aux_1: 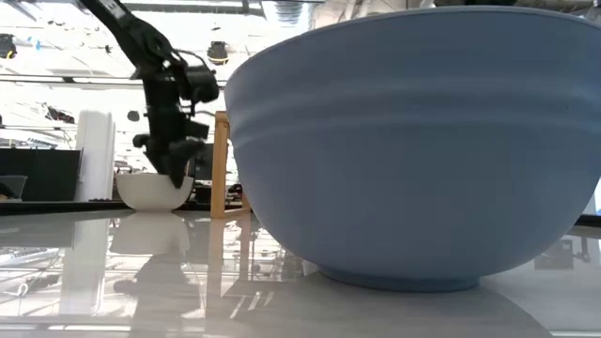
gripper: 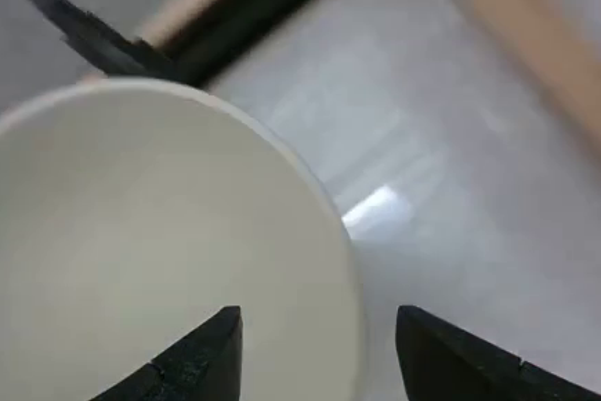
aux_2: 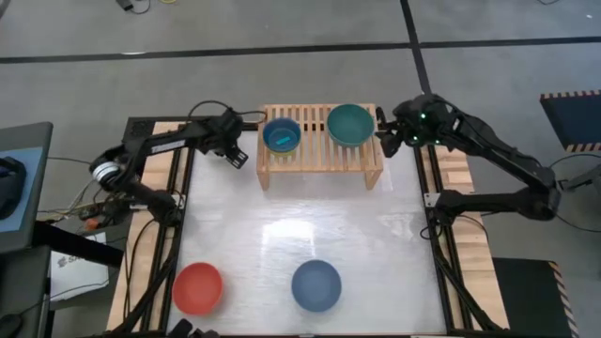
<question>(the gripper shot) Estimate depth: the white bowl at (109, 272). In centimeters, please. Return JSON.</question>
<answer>{"estimate_cm": 17.2}</answer>
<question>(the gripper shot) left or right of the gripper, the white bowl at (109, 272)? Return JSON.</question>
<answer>{"estimate": "left"}</answer>
